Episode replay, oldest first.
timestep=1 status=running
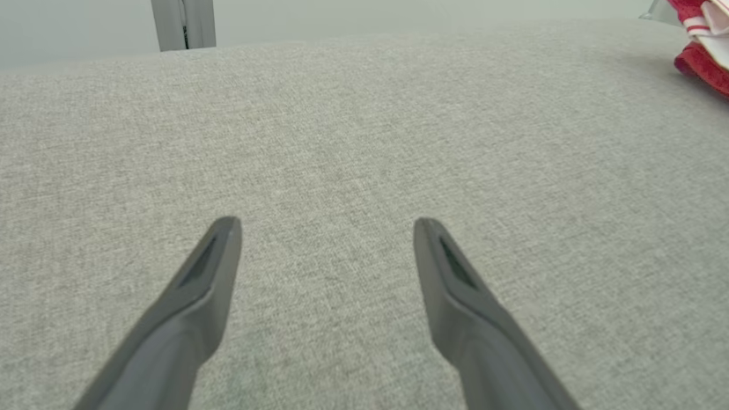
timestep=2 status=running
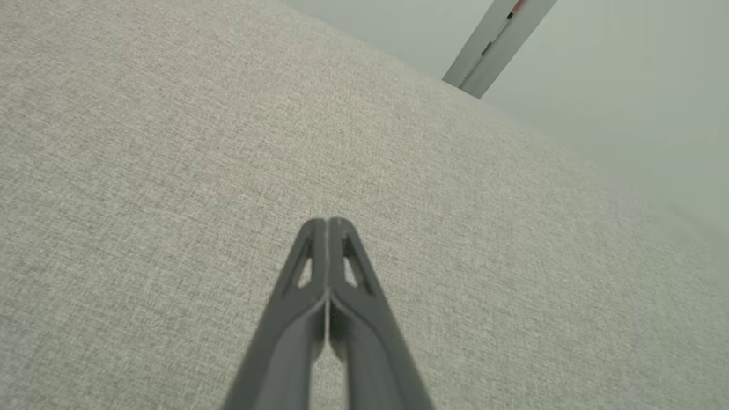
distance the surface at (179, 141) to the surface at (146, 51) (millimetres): 76
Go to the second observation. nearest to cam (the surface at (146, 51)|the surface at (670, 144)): surface at (146, 51)
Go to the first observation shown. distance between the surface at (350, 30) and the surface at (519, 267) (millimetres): 569
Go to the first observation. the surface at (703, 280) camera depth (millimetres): 175
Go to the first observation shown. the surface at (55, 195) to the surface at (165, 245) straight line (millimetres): 54
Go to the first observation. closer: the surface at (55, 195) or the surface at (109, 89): surface at (55, 195)
